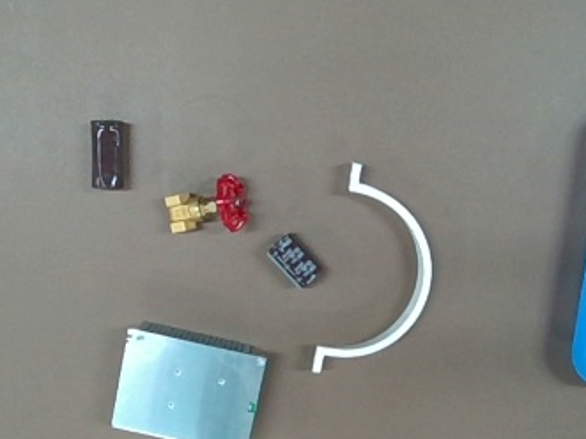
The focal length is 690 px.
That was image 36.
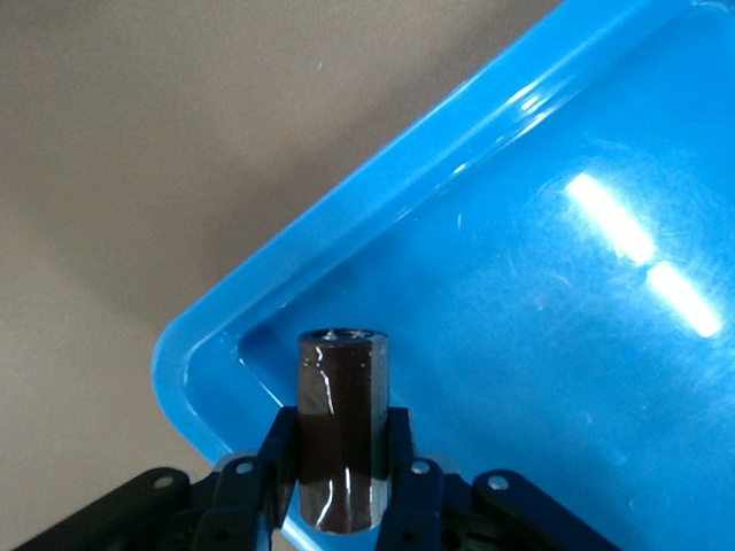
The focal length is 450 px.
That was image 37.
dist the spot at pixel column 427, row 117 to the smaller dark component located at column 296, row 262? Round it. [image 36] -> 18 cm
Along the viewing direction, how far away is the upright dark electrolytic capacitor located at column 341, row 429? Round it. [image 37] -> 13 cm
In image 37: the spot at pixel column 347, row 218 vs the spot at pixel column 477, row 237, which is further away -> the spot at pixel column 477, row 237
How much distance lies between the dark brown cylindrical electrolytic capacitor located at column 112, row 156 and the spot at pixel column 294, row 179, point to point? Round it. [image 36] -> 17 cm
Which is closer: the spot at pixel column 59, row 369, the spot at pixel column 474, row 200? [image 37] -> the spot at pixel column 474, row 200
